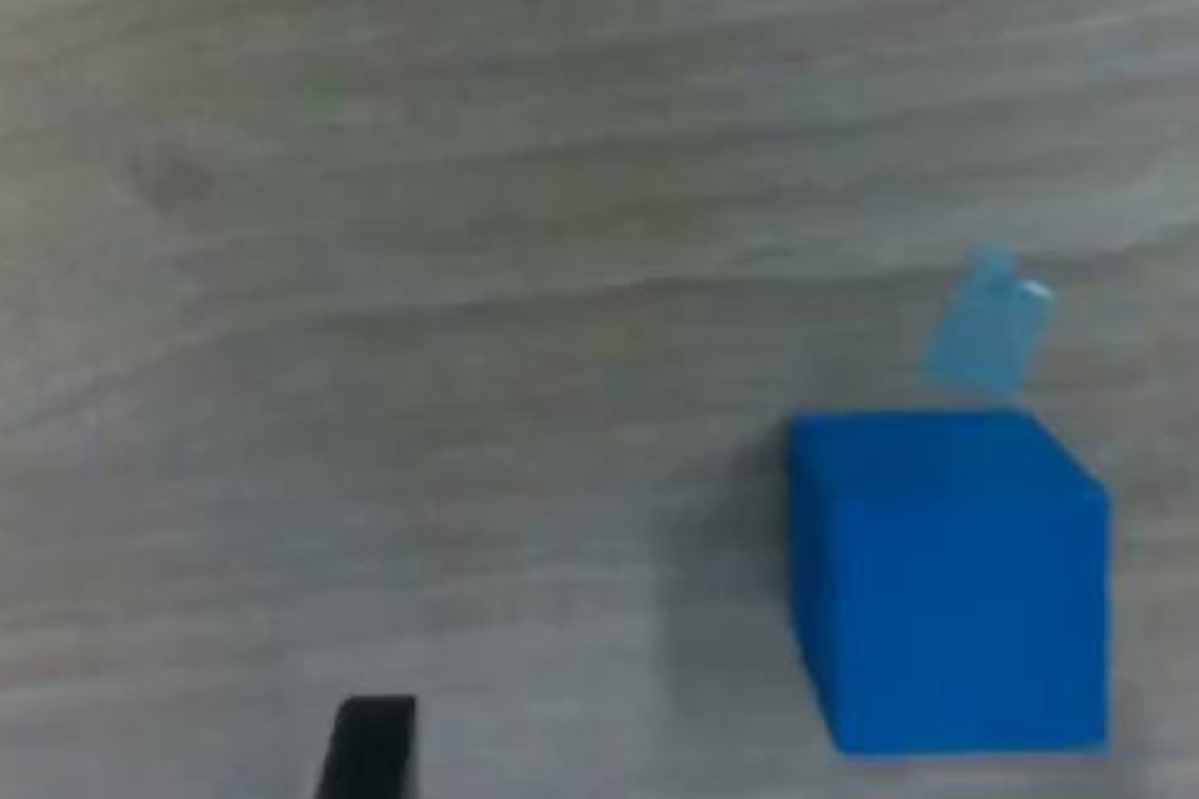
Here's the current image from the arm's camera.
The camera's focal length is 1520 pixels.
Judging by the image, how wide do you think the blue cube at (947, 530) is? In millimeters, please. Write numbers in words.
thirty-two millimetres
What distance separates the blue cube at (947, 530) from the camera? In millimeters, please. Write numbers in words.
one hundred forty-one millimetres
